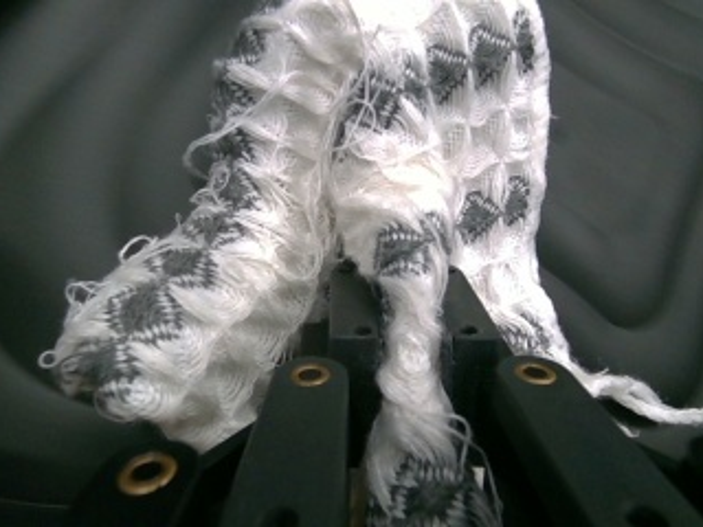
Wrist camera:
Now determine: pixel [286, 249] or pixel [519, 462], which is farther from the camera?
pixel [286, 249]
Given pixel [31, 427] and the white-and-grey cloth near [372, 165], return the one farther from the camera.
pixel [31, 427]
Pixel [260, 152] vs pixel [56, 444], which is nearer the lens?
pixel [260, 152]
Find the depth of pixel [409, 29].
around 8.8 centimetres
Distance between the white-and-grey cloth near [372, 165] and pixel [56, 444] please
around 16.6 centimetres
